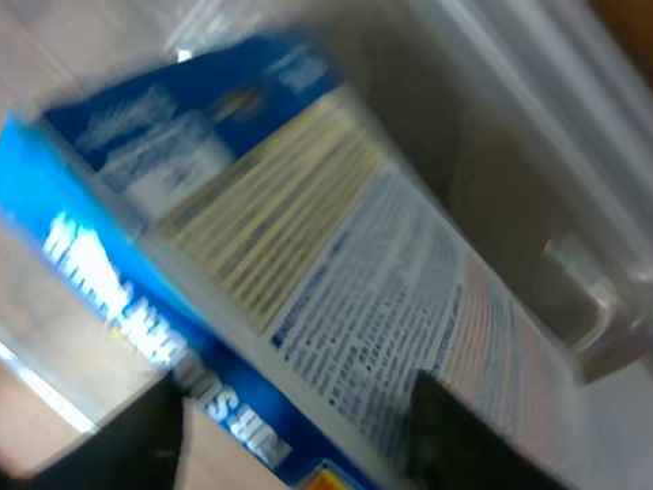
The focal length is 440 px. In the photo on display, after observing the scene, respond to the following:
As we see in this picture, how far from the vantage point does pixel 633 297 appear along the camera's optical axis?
0.575 feet

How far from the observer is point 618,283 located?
0.174 metres

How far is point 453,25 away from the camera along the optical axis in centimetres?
14.8

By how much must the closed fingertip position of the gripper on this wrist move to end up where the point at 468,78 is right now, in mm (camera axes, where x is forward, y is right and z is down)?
(59, 55, -91)

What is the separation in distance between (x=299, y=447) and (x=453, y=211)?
0.398 ft

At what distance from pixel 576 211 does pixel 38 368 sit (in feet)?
0.926

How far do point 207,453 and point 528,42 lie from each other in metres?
0.251

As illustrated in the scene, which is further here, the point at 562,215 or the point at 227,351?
the point at 562,215

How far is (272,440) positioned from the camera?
0.075 m

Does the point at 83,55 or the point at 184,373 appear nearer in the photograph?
the point at 184,373

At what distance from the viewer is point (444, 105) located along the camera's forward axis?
0.517ft

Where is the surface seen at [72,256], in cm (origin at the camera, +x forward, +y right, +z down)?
(6.7, -4.0, 0.2)

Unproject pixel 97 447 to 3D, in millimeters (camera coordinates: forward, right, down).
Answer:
(59, -32, 28)

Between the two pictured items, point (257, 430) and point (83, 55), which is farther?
point (83, 55)

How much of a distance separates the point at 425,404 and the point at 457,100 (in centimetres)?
11.3

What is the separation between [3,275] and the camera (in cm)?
22.1

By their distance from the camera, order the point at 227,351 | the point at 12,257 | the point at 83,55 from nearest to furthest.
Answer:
the point at 227,351
the point at 83,55
the point at 12,257

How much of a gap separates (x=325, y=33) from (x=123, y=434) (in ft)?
0.457

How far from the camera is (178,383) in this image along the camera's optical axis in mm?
79

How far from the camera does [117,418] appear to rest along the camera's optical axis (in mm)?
68

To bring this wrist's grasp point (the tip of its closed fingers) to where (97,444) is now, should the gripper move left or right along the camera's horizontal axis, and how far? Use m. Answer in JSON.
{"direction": "left", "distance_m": 0.026}

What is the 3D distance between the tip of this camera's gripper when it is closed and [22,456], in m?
0.292

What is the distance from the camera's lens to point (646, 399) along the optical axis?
192mm

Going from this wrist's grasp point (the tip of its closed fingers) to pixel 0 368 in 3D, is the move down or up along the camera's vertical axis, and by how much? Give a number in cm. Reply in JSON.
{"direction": "down", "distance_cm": 3.9}

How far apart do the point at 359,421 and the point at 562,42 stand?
5.35 inches

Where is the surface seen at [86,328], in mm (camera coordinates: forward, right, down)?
(226, -128, 45)

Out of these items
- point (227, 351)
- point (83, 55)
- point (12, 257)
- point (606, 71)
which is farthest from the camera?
point (12, 257)
